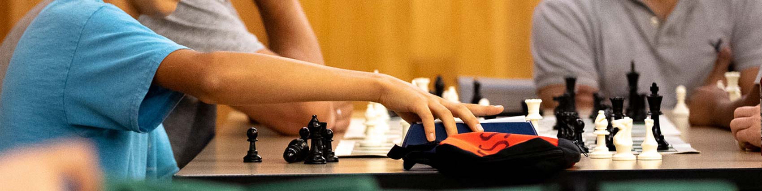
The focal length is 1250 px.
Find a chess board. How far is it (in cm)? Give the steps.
Position in the image: (542, 131)
Edges: (340, 140), (694, 149)
Apparent size = sqrt((694 - 340)^2 + (149 - 140)^2) = 354 px
Actual size: about 54.3 cm
Depth = focal length * actual size / apparent size = 1250 * 54.3 / 354 = 191.7 cm
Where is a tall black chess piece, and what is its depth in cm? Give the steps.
Position in the image: (655, 115)
Edges: (652, 84), (661, 149)
Apparent size = sqrt((661 - 652)^2 + (149 - 84)^2) = 66 px
Actual size: about 9.3 cm
Depth = focal length * actual size / apparent size = 1250 * 9.3 / 66 = 176.1 cm
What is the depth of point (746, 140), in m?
1.655
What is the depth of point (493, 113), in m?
1.534
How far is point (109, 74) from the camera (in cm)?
151.9
